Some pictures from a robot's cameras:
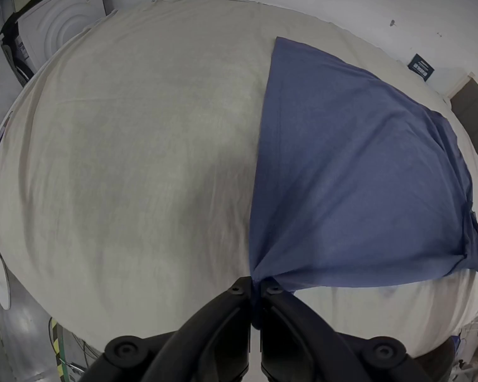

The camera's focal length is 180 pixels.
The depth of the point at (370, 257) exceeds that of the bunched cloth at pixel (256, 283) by 49 millimetres.
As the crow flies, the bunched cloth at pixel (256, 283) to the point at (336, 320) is 114 millimetres.
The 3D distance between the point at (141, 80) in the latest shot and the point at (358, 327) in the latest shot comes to 419 millimetres.
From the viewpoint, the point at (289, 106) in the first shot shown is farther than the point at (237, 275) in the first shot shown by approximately 62 millimetres.
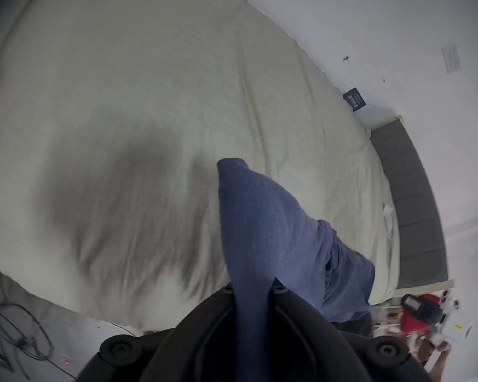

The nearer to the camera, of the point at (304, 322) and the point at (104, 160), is the point at (304, 322).
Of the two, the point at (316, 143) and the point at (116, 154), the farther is the point at (316, 143).
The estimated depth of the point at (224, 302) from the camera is 75 millimetres.
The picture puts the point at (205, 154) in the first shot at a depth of 171 millimetres.
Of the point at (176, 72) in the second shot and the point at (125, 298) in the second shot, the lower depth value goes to the point at (125, 298) in the second shot.
